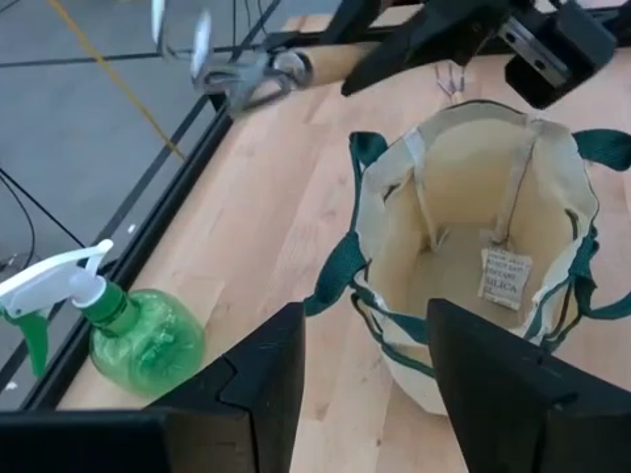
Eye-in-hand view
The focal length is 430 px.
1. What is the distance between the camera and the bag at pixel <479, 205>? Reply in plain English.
In this image, the depth of the bag is roughly 38.5 cm.
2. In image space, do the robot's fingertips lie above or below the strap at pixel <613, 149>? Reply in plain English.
The robot's fingertips appear below the strap at pixel <613, 149> in the photo.
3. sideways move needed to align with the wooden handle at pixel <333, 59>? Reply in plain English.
In the left-right direction, the wooden handle at pixel <333, 59> is displaced from the claw by 0.6 cm to the left.
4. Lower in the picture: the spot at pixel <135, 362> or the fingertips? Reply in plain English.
In the picture, the spot at pixel <135, 362> appears lower than the fingertips.
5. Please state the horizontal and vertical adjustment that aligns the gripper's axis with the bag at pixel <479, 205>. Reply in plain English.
In the gripper's own frame, pointing the fingers straight at the bag at pixel <479, 205> calls for a shift of 13.0 cm to the right and 4.6 cm down.
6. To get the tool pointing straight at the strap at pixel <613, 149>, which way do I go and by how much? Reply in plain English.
Lining up the fingers on the strap at pixel <613, 149> means moving them 17.2 cm to the right and 1.9 cm up.
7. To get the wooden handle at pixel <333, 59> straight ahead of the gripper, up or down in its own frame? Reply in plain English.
For pointing at the wooden handle at pixel <333, 59>, the required vertical shift in the gripper's own frame is up.
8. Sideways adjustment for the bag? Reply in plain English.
I need to move sideways to line up with the bag, and the move is 13.0 cm to the right.
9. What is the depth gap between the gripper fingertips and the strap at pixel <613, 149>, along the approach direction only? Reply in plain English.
Along the gripper's pointing direction, the strap at pixel <613, 149> lies ahead of the fingertips by 17.4 cm.
